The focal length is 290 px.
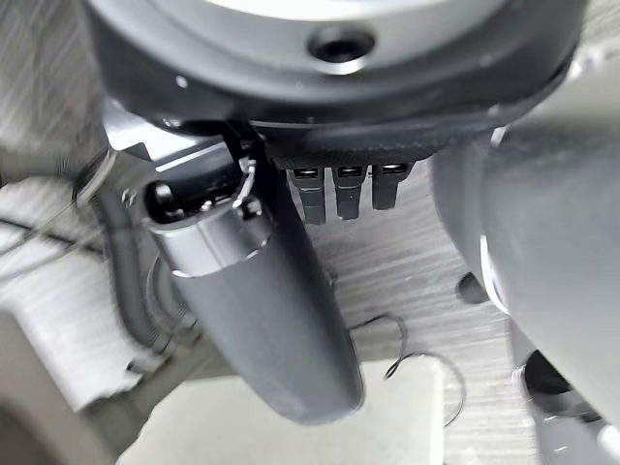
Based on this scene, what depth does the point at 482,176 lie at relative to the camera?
12.8 cm

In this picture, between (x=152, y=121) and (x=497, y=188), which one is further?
(x=497, y=188)

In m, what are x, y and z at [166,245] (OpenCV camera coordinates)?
(-0.035, 0.001, 0.071)

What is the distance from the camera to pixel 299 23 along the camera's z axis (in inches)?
1.67

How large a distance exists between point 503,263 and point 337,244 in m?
0.584

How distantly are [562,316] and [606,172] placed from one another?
0.047 metres

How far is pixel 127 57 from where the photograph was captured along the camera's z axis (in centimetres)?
4.8

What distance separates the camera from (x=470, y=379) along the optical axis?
0.669 metres

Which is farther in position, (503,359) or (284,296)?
(503,359)

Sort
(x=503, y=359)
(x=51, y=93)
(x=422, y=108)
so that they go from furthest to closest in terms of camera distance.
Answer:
(x=51, y=93) > (x=503, y=359) > (x=422, y=108)

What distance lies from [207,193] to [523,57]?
0.220 feet

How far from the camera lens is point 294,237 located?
83mm

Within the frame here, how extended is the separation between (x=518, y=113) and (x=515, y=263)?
0.244 feet

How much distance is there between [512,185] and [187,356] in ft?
1.594

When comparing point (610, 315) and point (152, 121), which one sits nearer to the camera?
point (152, 121)

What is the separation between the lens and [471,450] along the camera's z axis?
0.721m

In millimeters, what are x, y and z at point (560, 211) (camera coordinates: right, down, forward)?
(82, -10, 95)

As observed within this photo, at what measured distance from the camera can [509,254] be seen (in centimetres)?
11.7

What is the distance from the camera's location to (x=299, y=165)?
0.307ft

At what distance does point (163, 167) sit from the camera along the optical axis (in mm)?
67

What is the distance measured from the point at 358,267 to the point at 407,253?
4.66 inches

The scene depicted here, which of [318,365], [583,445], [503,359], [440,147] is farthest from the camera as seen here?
[503,359]

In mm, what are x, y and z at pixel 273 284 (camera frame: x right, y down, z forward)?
(-10, 12, 80)
